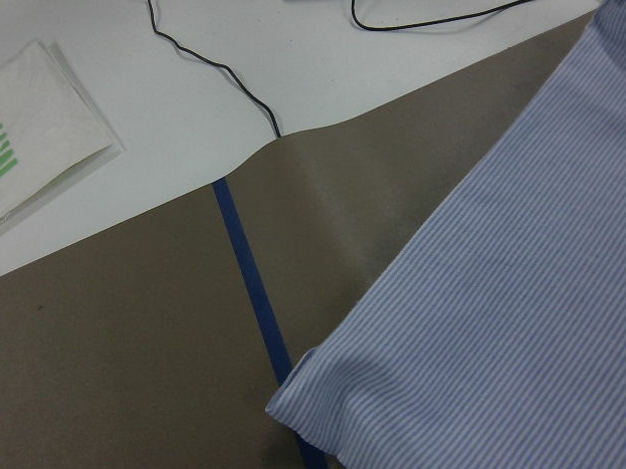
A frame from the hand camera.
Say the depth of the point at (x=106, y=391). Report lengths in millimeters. 258
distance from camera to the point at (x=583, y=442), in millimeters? 191
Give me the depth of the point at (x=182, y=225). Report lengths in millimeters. 306
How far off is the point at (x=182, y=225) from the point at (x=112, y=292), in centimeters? 6.0
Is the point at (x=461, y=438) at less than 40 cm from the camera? yes
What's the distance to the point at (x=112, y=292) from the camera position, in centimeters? 29.1
